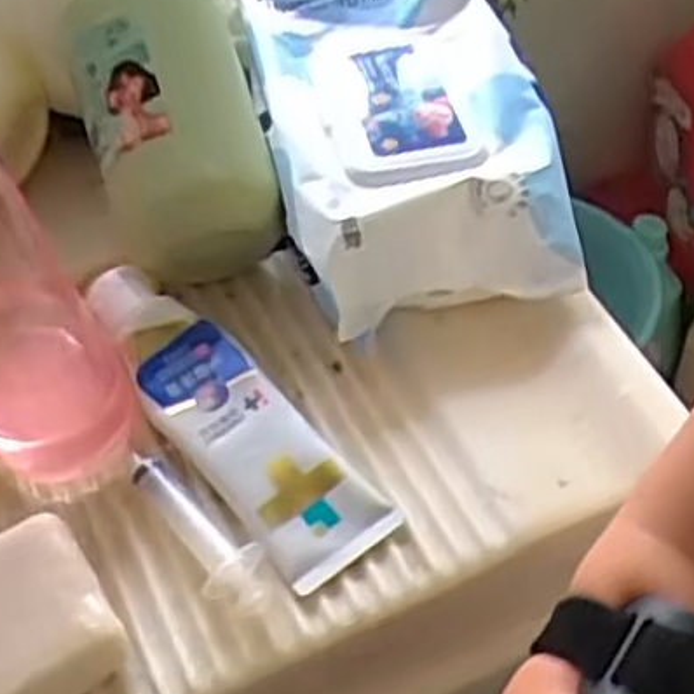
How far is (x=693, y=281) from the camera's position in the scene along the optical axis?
5.252 ft

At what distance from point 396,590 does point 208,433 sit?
99 millimetres

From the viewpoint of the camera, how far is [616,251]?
1.427 meters

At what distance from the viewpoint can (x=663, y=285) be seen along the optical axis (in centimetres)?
150.9

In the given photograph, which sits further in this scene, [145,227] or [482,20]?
[482,20]

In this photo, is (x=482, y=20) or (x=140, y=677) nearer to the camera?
(x=140, y=677)

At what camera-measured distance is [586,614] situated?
0.313 metres

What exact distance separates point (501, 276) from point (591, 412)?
0.069 meters

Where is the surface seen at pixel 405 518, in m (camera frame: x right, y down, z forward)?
(0.022, 0.064, 0.416)

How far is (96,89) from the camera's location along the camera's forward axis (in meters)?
0.490

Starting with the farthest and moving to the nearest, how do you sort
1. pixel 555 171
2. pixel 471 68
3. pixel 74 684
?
pixel 471 68 → pixel 555 171 → pixel 74 684

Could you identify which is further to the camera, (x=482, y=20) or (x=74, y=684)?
(x=482, y=20)

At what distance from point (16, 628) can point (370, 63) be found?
297 millimetres

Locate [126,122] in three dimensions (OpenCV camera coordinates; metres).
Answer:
(-0.086, -0.087, 0.474)

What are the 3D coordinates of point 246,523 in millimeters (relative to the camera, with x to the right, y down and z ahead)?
(-38, 67, 428)

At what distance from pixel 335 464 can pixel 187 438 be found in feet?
0.202

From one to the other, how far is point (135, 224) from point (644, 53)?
1301mm

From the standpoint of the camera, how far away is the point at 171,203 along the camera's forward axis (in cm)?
46.6

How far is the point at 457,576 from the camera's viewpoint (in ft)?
1.323

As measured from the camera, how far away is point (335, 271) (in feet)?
1.479

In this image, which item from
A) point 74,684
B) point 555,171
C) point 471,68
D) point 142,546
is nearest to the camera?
point 74,684

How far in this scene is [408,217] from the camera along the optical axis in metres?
0.470
